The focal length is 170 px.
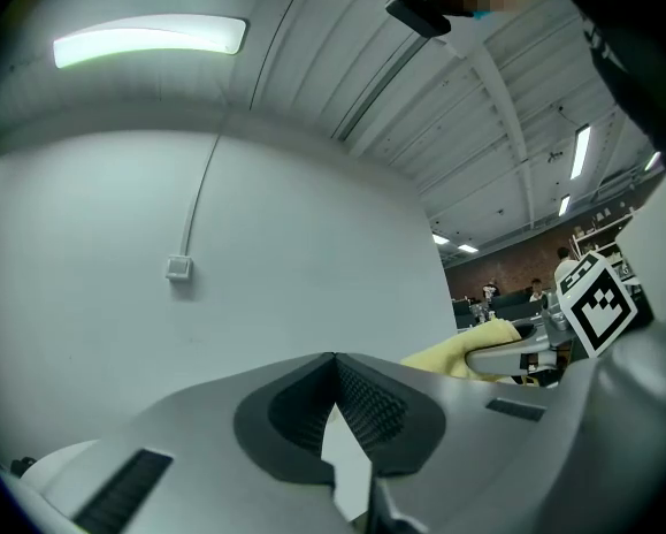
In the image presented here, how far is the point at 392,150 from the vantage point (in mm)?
1468

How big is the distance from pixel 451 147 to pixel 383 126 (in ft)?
3.144

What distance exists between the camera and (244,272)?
65.0cm

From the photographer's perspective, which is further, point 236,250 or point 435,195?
point 435,195

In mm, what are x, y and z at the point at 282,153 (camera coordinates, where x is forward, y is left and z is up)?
(943, 313, 697)

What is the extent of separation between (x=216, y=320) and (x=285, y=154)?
38.76 inches

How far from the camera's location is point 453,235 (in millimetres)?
3556

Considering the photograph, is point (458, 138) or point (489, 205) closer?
point (458, 138)

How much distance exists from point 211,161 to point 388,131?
140.4 cm

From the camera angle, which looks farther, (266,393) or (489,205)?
(489,205)

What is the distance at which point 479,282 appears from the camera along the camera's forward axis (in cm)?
431.4

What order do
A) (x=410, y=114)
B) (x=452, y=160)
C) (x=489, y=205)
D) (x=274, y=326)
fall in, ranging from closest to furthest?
(x=274, y=326)
(x=410, y=114)
(x=452, y=160)
(x=489, y=205)

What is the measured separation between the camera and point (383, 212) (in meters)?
1.263

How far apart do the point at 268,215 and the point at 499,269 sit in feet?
19.849

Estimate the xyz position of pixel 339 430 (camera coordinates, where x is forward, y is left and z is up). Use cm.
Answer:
(42.6, -1.9, -51.7)

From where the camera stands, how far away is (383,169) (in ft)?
5.005

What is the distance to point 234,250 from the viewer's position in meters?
0.654

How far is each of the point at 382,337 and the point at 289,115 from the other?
1657 mm

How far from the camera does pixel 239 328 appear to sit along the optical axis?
1.891ft

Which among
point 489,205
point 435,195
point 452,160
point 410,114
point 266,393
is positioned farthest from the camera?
point 489,205

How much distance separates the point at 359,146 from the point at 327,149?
0.263 m

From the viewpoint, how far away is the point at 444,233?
3.399 m

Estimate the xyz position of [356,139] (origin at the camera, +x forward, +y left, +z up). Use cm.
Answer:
(126.1, -18.7, 106.6)
